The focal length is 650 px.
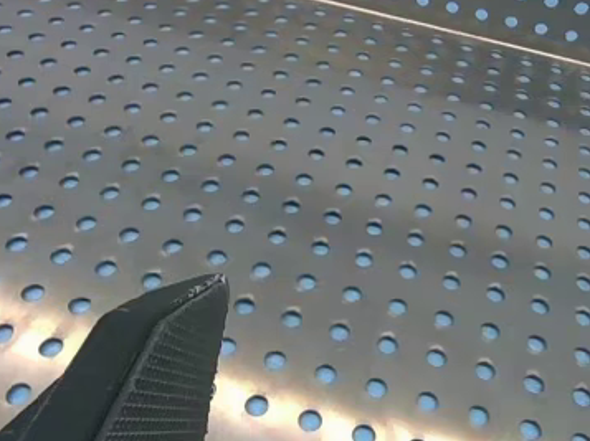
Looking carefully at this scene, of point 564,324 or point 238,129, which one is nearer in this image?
point 564,324

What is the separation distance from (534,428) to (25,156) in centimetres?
20.6

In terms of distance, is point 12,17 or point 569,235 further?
point 12,17

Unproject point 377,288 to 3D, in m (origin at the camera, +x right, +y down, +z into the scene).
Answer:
(0.029, 0.024, 0.224)

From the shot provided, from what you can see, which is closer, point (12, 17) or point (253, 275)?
point (253, 275)

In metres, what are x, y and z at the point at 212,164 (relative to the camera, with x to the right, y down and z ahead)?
(-0.032, -0.022, 0.260)

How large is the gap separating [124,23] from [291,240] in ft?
0.510

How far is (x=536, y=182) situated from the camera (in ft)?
0.870

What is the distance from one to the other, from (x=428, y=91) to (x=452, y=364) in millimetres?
147

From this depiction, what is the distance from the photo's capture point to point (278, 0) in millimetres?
348

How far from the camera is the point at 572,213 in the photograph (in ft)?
0.832

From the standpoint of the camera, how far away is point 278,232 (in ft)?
0.785

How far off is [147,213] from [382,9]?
0.184 m

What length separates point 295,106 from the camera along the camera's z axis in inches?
11.40

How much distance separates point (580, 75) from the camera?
32.3cm

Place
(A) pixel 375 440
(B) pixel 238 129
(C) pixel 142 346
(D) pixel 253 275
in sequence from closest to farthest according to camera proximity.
1. (C) pixel 142 346
2. (A) pixel 375 440
3. (D) pixel 253 275
4. (B) pixel 238 129

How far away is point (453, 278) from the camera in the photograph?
0.756 ft

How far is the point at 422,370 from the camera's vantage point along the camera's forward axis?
0.202 metres

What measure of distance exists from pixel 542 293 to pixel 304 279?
0.086 m

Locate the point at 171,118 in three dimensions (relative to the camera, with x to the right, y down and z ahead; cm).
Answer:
(-5.2, -4.3, 28.1)

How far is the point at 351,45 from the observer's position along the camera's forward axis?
326 millimetres

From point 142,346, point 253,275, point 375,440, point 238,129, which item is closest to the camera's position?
point 142,346

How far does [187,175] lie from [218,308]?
0.528 ft
